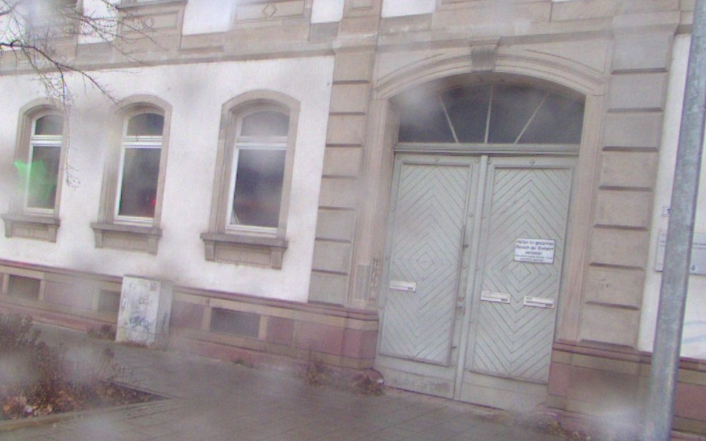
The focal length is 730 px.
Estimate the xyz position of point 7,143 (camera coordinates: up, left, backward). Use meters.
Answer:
(1.42, 6.61, -13.50)

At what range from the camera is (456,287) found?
9814 millimetres

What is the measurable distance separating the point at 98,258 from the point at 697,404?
9.11m

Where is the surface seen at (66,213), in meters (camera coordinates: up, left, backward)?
(0.13, 5.12, -12.61)

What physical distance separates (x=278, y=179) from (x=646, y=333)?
5.30 meters

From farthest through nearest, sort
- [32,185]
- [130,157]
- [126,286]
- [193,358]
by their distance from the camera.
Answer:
1. [32,185]
2. [130,157]
3. [126,286]
4. [193,358]

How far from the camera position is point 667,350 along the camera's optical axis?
8.27 m

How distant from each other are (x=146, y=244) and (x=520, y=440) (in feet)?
22.4

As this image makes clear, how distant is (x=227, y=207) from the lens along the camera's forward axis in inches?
442

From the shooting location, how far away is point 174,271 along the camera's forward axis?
11.4m

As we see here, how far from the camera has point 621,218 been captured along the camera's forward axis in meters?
8.56

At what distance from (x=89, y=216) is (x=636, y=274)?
8.66 metres

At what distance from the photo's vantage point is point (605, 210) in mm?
8622

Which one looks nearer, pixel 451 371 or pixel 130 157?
pixel 451 371

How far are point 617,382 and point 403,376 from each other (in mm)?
2778

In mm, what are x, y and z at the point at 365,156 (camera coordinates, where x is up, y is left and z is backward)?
(828, -141, -10111)

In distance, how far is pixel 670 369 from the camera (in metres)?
8.18

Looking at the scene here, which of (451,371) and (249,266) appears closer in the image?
(451,371)

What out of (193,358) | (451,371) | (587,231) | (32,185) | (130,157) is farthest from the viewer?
(32,185)

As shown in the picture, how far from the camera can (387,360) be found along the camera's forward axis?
10118 mm

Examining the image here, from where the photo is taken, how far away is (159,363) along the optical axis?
986 centimetres

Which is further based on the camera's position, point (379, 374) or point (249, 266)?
point (249, 266)

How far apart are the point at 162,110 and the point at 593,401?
7.67 m
